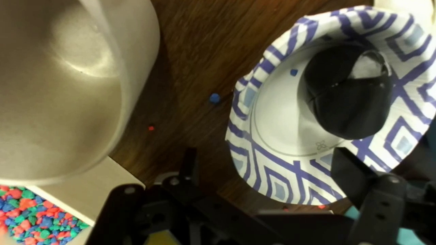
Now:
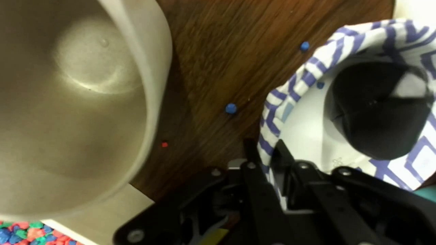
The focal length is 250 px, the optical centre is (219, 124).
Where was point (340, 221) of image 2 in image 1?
on the gripper
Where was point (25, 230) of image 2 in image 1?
[17, 199]
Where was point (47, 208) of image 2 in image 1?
[35, 175]
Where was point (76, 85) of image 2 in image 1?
[69, 67]
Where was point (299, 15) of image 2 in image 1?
[282, 13]
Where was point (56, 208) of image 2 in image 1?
[42, 176]
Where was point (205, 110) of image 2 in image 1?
[191, 98]
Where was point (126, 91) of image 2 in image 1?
[116, 76]
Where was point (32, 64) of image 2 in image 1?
[27, 45]
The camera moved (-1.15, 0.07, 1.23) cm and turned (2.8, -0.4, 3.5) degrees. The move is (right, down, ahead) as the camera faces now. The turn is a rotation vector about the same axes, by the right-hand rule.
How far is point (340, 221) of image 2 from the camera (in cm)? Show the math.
Same point in image 1: it moves with the camera, so can't triangulate
Depth by eye ≈ 8.2 cm
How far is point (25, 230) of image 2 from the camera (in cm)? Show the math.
Same point in image 1: (17, 199)
Lens distortion: small
Corrected for the turn = (17, 199) rotated by (-2.8, 0.4, -3.5) degrees = (22, 224)
Shift in y = 224 - 230 = -6 px, too small to triangulate
Depth by eye ≈ 19.9 cm
